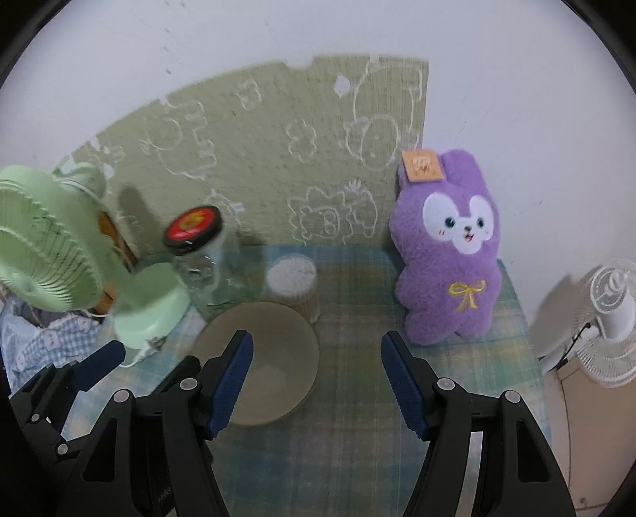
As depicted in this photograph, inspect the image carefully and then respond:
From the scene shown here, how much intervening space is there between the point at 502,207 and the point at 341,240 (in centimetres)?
26.1

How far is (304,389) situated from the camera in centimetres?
18.1

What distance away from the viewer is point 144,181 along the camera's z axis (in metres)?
0.307

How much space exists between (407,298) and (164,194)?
1.263ft

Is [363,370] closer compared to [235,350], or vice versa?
[235,350]

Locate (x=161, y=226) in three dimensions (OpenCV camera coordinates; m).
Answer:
(-0.281, -0.085, 0.377)

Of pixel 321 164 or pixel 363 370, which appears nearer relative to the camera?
pixel 363 370

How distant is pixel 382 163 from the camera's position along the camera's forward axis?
272 mm

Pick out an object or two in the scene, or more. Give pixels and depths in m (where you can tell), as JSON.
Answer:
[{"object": "purple bunny toy", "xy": [449, 255], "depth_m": 0.215}, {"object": "white fan", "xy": [612, 318]}]

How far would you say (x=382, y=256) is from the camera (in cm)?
35.7

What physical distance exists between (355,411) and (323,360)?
7.0cm

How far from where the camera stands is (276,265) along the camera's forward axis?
271 millimetres

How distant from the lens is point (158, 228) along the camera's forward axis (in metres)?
0.381

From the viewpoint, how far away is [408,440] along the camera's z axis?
0.624 feet

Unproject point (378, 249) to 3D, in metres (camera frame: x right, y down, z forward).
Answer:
(0.095, -0.035, 0.364)

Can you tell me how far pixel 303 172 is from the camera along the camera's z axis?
0.293 meters

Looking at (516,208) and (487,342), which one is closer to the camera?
(487,342)

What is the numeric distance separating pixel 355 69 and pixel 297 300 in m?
0.259
